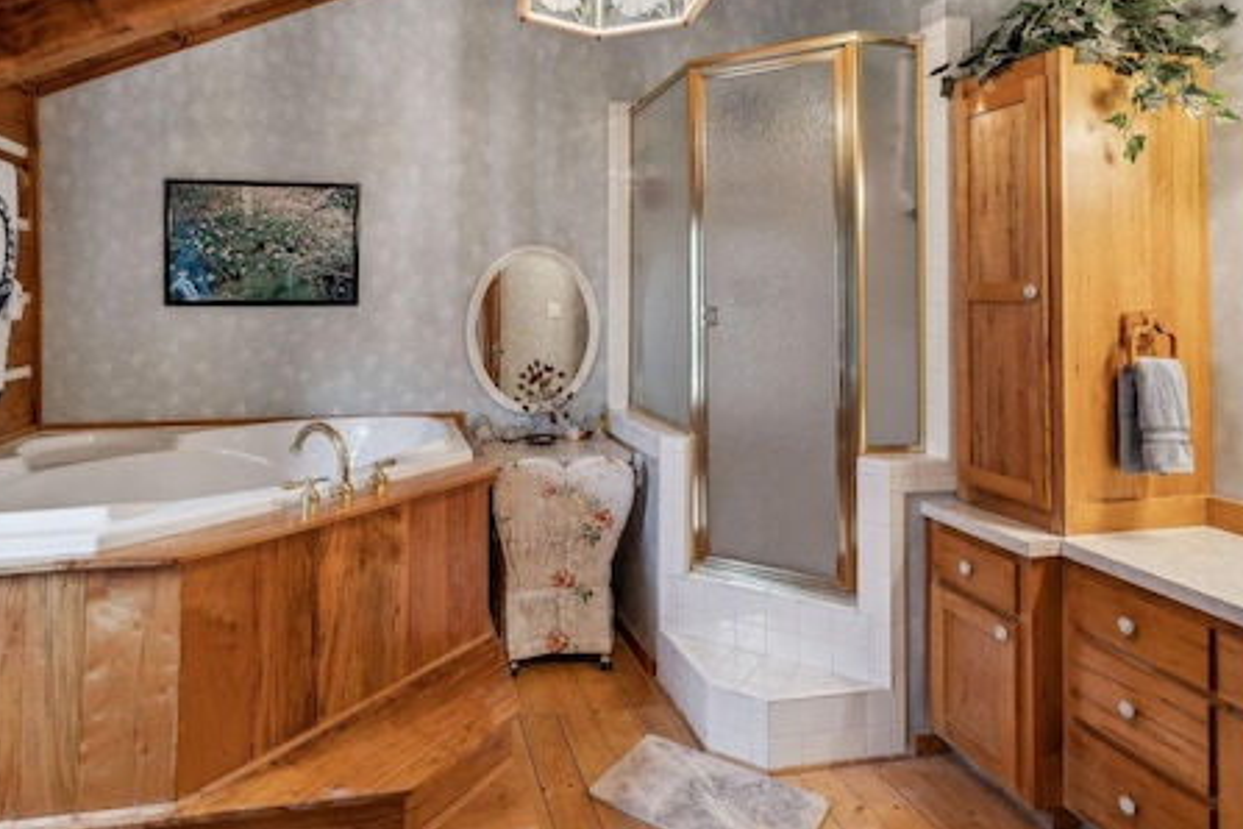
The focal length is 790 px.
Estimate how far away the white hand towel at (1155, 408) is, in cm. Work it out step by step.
Edges: (1154, 355), (1157, 474)
Real span ≈ 29.0 cm
Span in the image = sqrt((1157 - 1154)^2 + (474 - 355)^2) = 119 px
Depth = focal length * real span / span in the image = 790 * 29.0 / 119 = 192.5 cm
